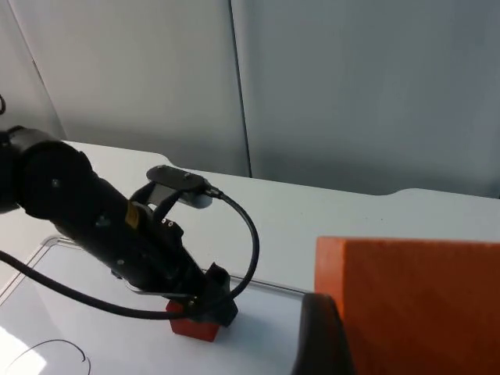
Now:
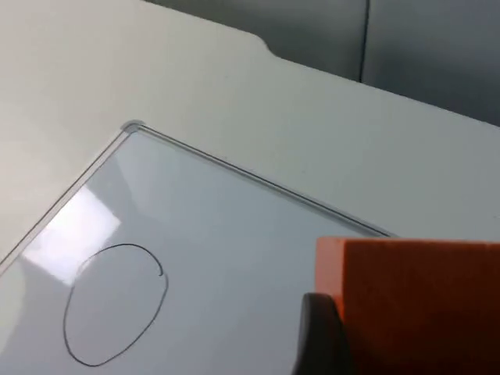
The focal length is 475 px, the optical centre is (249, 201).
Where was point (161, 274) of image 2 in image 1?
[84, 360]
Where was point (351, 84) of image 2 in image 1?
[240, 181]
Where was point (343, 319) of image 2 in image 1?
on the gripper
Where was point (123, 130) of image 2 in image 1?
[43, 245]
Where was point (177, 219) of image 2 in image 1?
[98, 310]
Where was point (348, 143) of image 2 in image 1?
[243, 224]
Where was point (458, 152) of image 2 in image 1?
[329, 219]
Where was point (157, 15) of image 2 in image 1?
hidden
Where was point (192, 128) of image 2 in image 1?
hidden
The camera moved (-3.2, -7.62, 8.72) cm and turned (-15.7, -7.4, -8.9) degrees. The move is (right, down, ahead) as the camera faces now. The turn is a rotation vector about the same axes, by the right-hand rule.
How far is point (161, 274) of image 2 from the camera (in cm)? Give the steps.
Same point in image 1: (84, 360)
Lens distortion: small
With the camera's turn undone = (84, 360) rotated by (15.7, 7.4, 8.9) degrees = (145, 201)
Shift in y = 201 - 274 = -73 px
Pixels from centre = 201 - 201 = 0 px
Depth = (focal length * move down - pixels from centre * move ahead) / shift = (475 * (-7.62) - 0 * 8.72) / (-73) = (-3619.5 - 0) / (-73) = -3619.5 / (-73) = 49.6 cm
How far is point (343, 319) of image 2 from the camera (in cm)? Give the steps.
Same point in image 1: it moves with the camera, so can't triangulate
Estimated depth: about 10.4 cm
